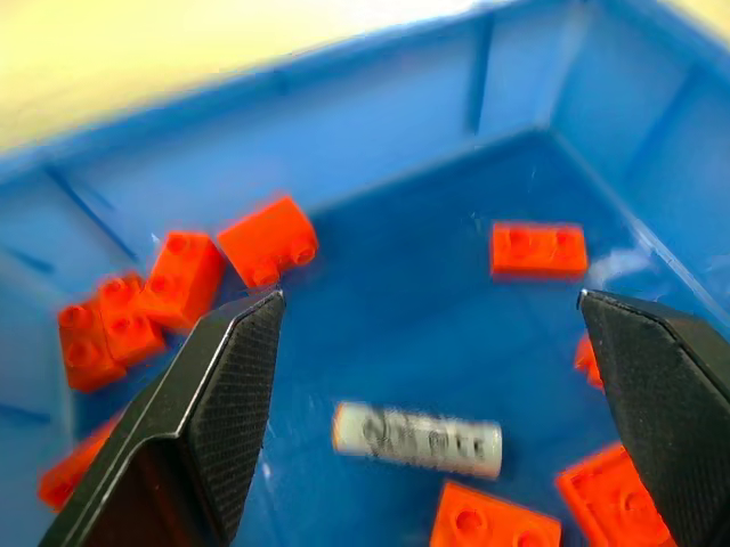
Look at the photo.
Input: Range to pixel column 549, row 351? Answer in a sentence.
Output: In this image, the depth of pixel column 549, row 351 is roughly 162 millimetres.
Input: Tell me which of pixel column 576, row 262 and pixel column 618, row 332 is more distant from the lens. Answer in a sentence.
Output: Of the two, pixel column 576, row 262 and pixel column 618, row 332, the farther is pixel column 576, row 262.
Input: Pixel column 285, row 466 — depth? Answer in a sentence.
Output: From the viewpoint of this photo, pixel column 285, row 466 is 151 millimetres away.
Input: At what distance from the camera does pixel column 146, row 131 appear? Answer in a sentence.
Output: The distance from the camera to pixel column 146, row 131 is 150 millimetres.
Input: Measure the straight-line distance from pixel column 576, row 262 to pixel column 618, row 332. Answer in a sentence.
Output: In the real scene, pixel column 576, row 262 and pixel column 618, row 332 are separated by 91 millimetres, point to point.
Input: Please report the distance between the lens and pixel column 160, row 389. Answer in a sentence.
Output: The image puts pixel column 160, row 389 at a depth of 63 millimetres.
